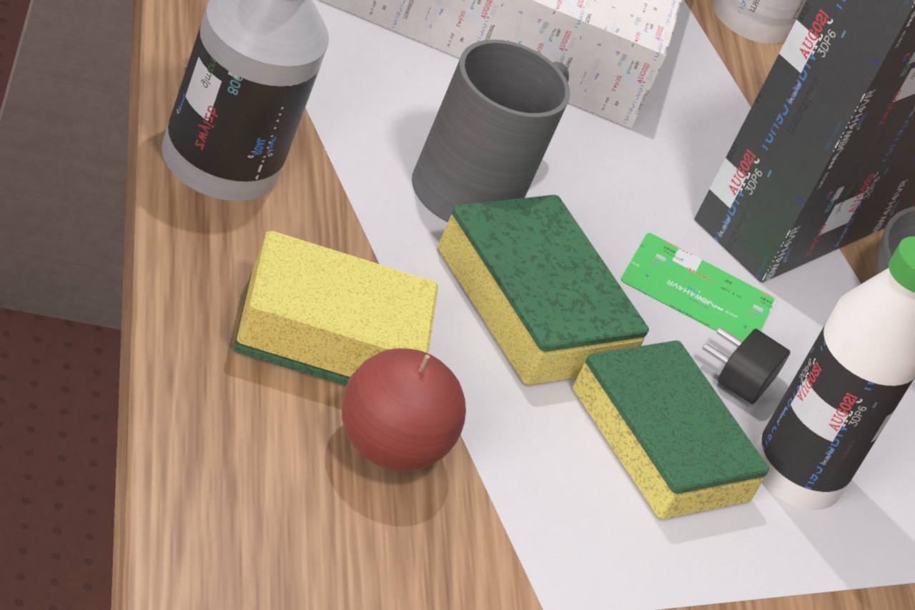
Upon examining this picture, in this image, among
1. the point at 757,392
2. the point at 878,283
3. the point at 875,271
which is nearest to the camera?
the point at 878,283

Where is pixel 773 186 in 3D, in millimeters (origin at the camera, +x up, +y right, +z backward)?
(69, 184, -1573)

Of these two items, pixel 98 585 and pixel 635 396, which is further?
pixel 98 585

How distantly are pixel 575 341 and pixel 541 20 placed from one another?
0.262 m

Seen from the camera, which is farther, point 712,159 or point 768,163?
point 712,159

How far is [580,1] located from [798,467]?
1.148 feet

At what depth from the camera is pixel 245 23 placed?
1.436 metres

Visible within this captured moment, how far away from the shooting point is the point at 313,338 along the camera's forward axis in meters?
1.404

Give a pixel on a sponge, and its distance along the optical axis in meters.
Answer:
(539, 285), 1.483 meters

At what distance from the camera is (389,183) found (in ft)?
5.114

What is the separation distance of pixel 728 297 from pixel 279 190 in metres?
0.273

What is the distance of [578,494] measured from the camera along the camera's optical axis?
4.669 ft

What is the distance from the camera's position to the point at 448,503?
1.388 metres

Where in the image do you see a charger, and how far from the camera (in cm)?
(750, 363), 150.8 cm

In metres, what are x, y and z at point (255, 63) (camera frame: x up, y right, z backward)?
(0.129, -0.108, -1.438)

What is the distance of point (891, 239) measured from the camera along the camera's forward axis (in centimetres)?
163.0

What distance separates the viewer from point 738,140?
62.28 inches

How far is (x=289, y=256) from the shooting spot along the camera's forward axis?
4.688 feet

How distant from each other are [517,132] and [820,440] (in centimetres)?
24.1
